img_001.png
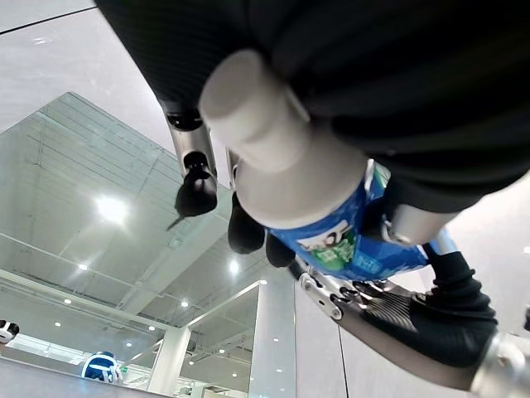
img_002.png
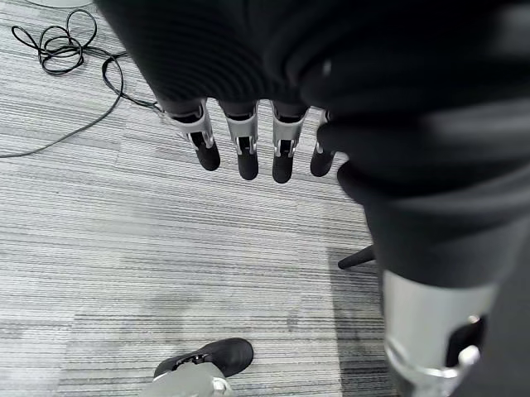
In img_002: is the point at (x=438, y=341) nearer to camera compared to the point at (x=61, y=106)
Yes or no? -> Yes.
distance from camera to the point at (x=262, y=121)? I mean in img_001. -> The camera is 5.9 cm from the point at (x=262, y=121).
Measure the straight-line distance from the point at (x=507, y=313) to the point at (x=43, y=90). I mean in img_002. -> Estimated: 93.7 cm.
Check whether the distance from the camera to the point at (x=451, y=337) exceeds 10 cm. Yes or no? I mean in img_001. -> Yes.
